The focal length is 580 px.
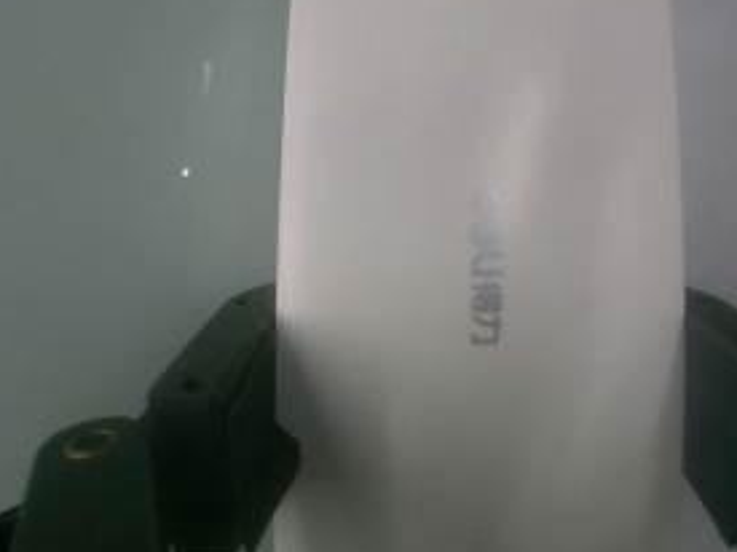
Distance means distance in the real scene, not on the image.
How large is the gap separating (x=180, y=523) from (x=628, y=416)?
0.198ft

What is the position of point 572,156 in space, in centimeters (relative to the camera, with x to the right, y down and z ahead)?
(3.0, -1.7, 8.3)

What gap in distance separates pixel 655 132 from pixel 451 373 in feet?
0.152

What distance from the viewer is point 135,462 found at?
0.215ft

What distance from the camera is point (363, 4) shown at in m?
0.090

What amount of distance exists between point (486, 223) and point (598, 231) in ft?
0.053

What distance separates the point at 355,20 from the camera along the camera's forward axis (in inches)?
3.53

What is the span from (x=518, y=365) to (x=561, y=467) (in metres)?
0.016

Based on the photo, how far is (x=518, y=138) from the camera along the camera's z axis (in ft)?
0.275

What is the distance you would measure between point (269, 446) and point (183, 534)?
16 millimetres

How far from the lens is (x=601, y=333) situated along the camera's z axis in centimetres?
8.0

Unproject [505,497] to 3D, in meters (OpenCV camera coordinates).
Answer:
(0.020, 0.032, 0.082)

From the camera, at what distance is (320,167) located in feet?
0.285

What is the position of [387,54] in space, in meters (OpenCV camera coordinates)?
(0.003, -0.033, 0.088)

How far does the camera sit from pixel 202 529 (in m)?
0.071

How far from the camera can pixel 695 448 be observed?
0.256 ft

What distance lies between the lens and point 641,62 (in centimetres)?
8.4

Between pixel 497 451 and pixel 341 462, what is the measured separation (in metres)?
0.023
